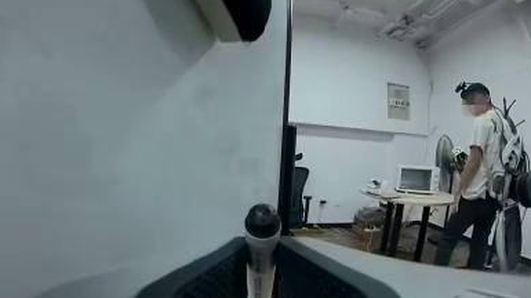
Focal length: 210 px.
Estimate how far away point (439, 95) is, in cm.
278.9
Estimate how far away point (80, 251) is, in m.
0.06
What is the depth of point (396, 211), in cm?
175.4
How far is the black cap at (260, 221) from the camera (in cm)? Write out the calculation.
Actual size ≈ 1.7 cm
Edge pixels: (244, 221), (279, 221)
Size in the image = 279 - 244 = 35 px
Distance from the camera = focal length * actual size / size in the image = 210 * 1.7 / 35 = 10.2 cm
